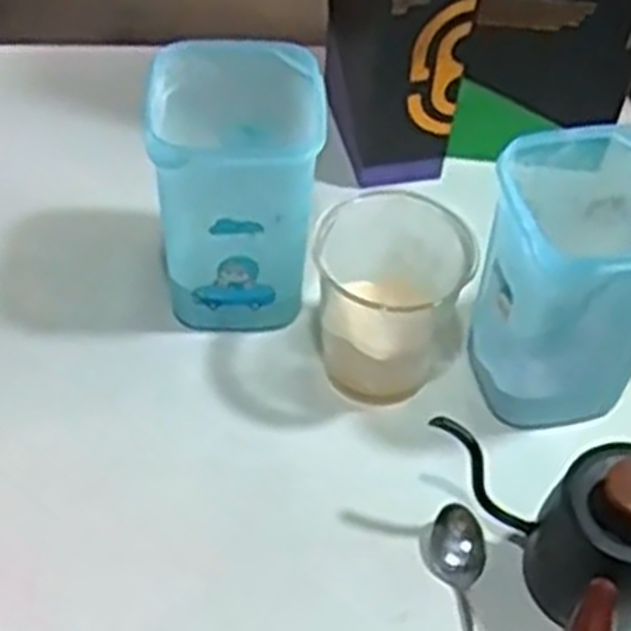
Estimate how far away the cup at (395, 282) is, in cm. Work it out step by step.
Endpoints: (392, 189), (392, 402)
Actual size ≈ 12.8 cm
Apparent size = 402 − 189 = 213 px
Focal length ≈ 1050 px
Distance = focal length × actual size / apparent size = 1050 × 12.8 / 213 = 63.1 cm
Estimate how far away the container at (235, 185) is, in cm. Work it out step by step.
Endpoints: (235, 40), (235, 330)
Actual size ≈ 17.6 cm
Apparent size = 330 − 40 = 290 px
Distance = focal length × actual size / apparent size = 1050 × 17.6 / 290 = 63.7 cm
